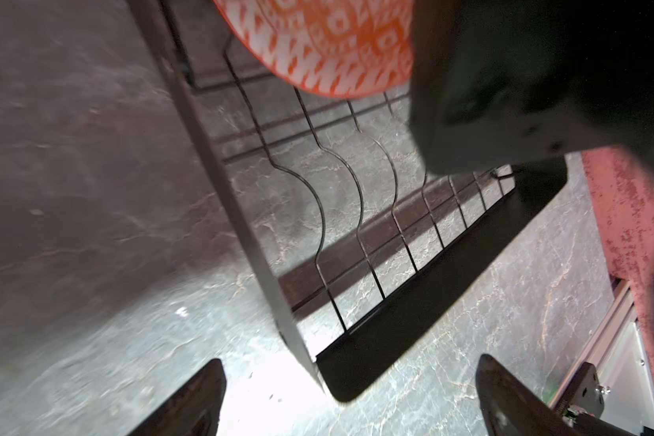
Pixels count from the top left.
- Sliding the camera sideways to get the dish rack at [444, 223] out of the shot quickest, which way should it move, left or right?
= left
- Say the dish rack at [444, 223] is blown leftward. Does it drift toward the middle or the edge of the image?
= the middle
